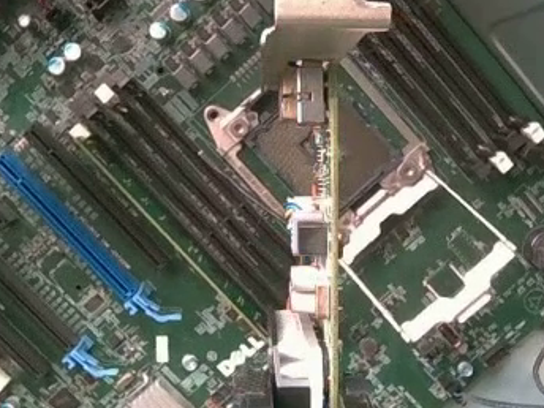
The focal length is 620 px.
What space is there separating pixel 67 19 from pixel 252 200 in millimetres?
120

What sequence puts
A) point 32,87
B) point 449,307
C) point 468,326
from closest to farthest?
1. point 449,307
2. point 32,87
3. point 468,326

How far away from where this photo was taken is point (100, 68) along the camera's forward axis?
29.3 centimetres

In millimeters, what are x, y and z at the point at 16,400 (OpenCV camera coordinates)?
(-128, 99, 311)

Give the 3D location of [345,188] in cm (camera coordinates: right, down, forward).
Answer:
(3.6, -0.7, 30.3)

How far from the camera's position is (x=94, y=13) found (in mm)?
281

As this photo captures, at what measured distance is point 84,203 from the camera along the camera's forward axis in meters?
0.299

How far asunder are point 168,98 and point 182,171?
3.5cm

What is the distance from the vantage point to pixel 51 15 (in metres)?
0.273

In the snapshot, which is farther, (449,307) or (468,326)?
(468,326)

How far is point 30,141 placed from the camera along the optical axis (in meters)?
0.290

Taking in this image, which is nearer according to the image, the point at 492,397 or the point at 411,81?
the point at 411,81

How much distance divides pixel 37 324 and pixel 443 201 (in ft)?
0.685

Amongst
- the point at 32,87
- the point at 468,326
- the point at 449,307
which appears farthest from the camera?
the point at 468,326

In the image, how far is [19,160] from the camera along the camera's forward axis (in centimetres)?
29.6

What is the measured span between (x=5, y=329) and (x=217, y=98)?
0.495ft

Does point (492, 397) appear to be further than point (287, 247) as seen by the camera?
Yes

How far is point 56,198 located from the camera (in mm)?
299

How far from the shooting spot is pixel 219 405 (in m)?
0.317

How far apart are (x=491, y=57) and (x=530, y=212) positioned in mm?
79

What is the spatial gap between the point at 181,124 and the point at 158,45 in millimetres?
38

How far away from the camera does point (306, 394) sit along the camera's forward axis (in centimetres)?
13.9

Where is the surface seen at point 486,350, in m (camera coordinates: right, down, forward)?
(0.110, 0.075, 0.320)
